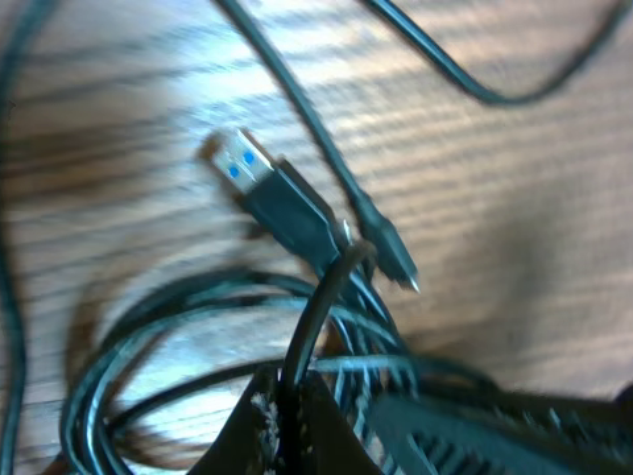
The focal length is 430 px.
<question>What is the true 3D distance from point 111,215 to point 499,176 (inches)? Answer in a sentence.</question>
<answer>The direct distance between point 111,215 and point 499,176 works out to 5.6 in.</answer>
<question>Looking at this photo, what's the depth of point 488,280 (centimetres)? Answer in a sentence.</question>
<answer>The z-distance from the camera to point 488,280 is 18.4 cm.</answer>
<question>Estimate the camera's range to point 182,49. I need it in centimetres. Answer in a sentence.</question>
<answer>Relative to the camera, point 182,49 sits at a depth of 11.6 cm.</answer>
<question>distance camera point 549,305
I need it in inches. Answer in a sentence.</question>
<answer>The camera is separated from point 549,305 by 8.0 in.</answer>
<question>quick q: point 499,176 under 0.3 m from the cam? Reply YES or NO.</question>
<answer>YES</answer>
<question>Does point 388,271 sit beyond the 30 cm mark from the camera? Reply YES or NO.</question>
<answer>NO</answer>
